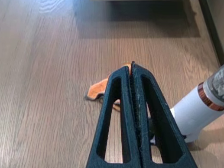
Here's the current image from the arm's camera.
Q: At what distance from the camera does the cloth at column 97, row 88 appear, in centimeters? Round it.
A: around 85 cm
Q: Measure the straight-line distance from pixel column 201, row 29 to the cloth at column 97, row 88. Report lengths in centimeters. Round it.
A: around 48 cm
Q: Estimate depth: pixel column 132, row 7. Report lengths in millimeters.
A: around 1108 mm
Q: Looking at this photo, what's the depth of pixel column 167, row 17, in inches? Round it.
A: around 42 in
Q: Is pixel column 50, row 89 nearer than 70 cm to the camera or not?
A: no
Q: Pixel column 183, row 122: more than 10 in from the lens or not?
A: yes
